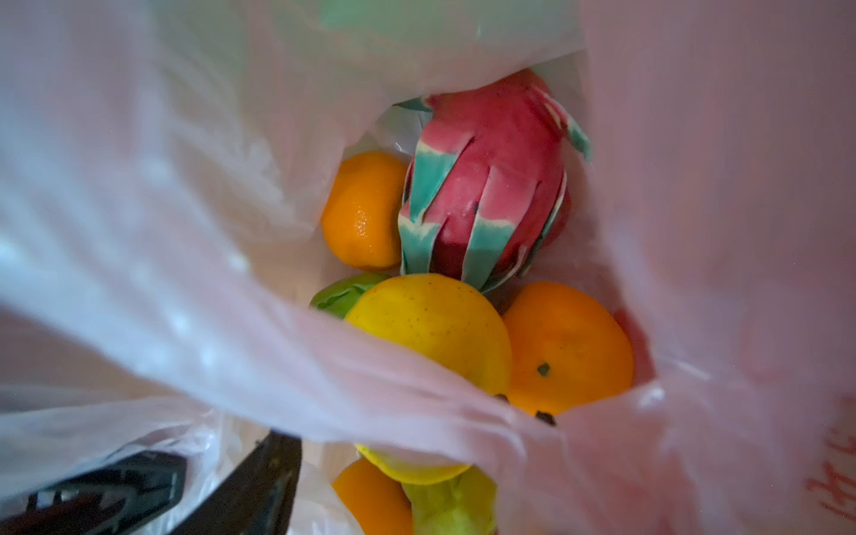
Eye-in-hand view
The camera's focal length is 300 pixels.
To aim at the yellow fruit at pixel [429, 313], where should the TCP go, across and up or down? Round it.
Answer: right 1 cm and up 2 cm
Which way is the pink dragon fruit at pixel [486, 184] from the fingertips, left or right, and how far?
(A) right 3 cm
(B) left 3 cm
Answer: A
What forward advance puts the fingertips level with the yellow fruit at pixel [429, 313]?
(A) 6 cm
(B) 3 cm
(C) 2 cm
(D) 1 cm
Answer: B
How far must the end effector move forward until its tips are level with the orange at pixel [572, 351]?
(A) 9 cm
(B) 5 cm
(C) 16 cm
Answer: B
What's the remaining forward stroke to the pink dragon fruit at pixel [486, 184]?
(A) 7 cm
(B) 4 cm
Answer: A
